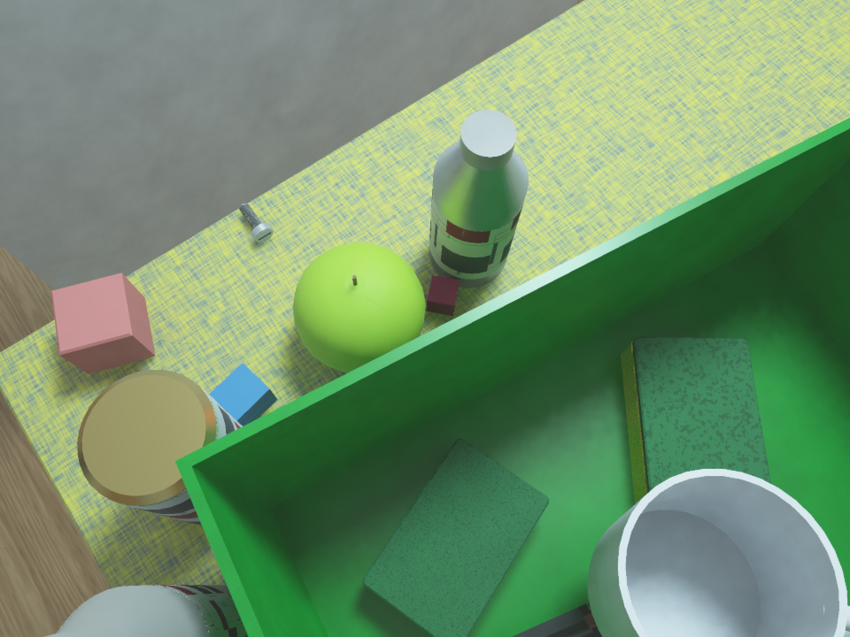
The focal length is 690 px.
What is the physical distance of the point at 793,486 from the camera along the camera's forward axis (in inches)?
17.53

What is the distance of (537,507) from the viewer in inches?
16.09

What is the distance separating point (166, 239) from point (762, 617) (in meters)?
0.853

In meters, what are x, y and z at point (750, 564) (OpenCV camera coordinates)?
(0.166, 0.126, 0.354)

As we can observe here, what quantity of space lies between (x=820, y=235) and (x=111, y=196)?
74.3cm

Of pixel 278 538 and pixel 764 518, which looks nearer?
pixel 764 518

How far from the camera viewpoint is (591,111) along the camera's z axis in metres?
0.550

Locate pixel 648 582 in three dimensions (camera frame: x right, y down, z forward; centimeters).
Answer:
(11.5, 13.5, 35.5)

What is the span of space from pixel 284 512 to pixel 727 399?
0.284 metres

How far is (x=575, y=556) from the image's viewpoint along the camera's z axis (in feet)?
1.402

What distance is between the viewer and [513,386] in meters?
0.465

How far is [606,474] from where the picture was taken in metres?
0.445

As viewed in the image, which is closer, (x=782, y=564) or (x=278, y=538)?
(x=782, y=564)

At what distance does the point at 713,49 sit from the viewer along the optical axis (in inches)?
22.62

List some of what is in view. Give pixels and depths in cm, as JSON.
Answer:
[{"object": "bottle", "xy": [476, 200], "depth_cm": 39.3}]

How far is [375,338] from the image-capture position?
1.343 ft

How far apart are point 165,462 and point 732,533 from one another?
0.285m

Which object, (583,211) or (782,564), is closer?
(782,564)
